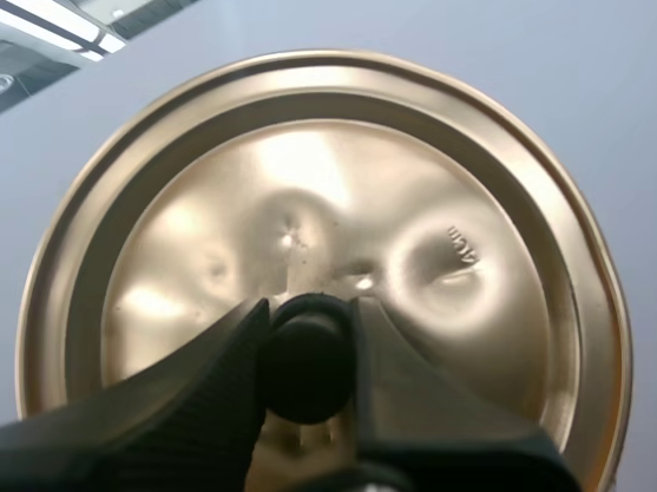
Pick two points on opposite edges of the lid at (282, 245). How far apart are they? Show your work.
Real span ~ 18.0 cm
Edge pixels: (57, 215), (619, 290)
Apparent span = sqrt((619 - 57)**2 + (290 - 215)**2) = 567 px
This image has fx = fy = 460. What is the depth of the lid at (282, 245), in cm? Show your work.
Distance from the camera = focal length * real span / apparent span = 460 * 18.0 / 567 = 14.6 cm
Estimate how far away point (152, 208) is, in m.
0.15
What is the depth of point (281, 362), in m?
0.11
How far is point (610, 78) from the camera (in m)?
0.19
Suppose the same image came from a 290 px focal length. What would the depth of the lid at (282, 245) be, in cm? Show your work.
Distance from the camera = focal length * real span / apparent span = 290 * 18.0 / 567 = 9.2 cm
